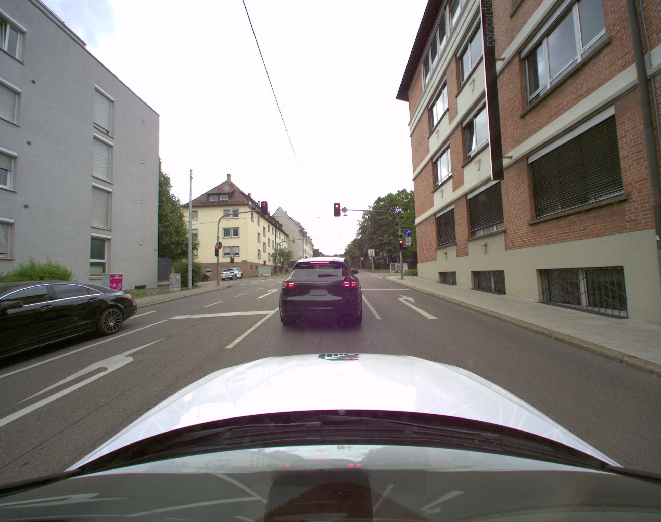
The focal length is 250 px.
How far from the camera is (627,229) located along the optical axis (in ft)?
18.0

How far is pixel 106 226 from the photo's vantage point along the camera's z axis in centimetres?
1419

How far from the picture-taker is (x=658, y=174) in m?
4.92

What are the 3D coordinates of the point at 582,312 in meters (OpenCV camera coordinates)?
(6.22, 1.31, 6.23)

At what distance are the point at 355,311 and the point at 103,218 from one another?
53.9 ft

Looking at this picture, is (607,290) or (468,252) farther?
(468,252)

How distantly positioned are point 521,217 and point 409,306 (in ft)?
16.4

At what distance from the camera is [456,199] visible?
13125mm

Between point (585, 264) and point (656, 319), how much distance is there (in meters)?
1.78

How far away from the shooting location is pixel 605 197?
19.6 ft

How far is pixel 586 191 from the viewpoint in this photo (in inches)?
255

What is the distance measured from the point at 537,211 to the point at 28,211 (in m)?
19.8

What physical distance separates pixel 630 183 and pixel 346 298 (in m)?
6.69

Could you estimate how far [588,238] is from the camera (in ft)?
20.7

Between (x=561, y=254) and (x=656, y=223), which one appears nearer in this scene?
(x=656, y=223)

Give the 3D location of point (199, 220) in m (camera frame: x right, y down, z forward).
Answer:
(-20.84, -5.98, 37.92)

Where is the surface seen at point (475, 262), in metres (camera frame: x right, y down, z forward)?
(6.53, 0.15, 11.47)

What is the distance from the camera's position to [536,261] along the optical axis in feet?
26.1

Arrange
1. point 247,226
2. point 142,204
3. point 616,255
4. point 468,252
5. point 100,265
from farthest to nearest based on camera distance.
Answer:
1. point 247,226
2. point 142,204
3. point 100,265
4. point 468,252
5. point 616,255

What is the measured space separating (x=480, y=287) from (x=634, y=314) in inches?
248

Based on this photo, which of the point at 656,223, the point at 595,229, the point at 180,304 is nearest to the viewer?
the point at 656,223

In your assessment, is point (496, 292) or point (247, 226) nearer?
point (496, 292)

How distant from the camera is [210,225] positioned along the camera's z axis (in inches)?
1492
